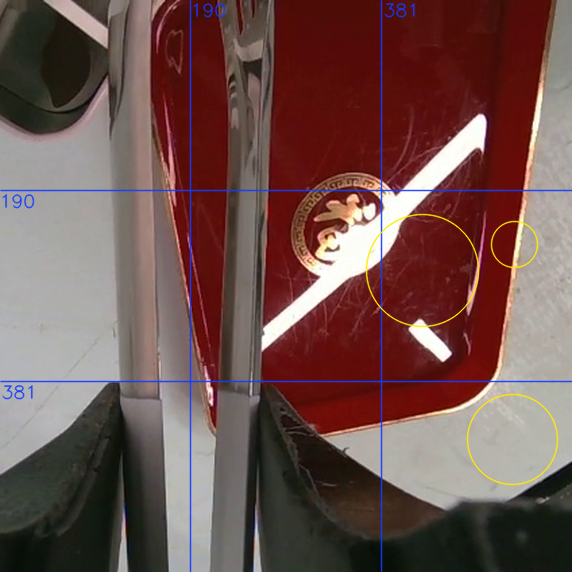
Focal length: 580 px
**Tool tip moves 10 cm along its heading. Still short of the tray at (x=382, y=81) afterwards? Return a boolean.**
true

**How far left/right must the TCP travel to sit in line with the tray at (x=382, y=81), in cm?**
right 8.3 cm

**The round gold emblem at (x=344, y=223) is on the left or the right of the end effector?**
right

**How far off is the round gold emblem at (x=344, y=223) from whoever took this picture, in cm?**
approximately 28.9 cm

